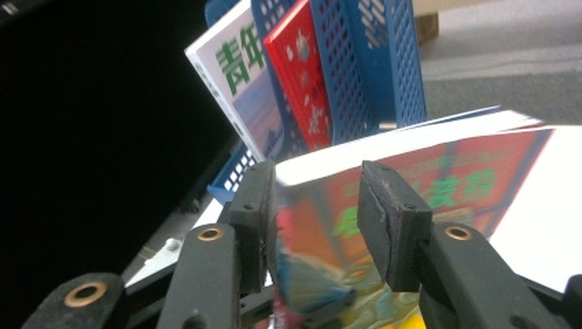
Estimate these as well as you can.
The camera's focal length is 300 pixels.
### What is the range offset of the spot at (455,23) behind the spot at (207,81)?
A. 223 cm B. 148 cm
B

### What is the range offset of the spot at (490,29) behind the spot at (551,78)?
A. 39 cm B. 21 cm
A

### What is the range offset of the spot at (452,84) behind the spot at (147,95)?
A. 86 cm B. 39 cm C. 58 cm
A

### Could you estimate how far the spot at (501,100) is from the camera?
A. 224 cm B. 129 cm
B

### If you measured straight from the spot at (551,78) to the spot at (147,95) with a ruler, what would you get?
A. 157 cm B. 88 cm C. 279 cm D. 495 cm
A

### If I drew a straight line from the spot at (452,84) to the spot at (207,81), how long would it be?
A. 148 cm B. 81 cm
A

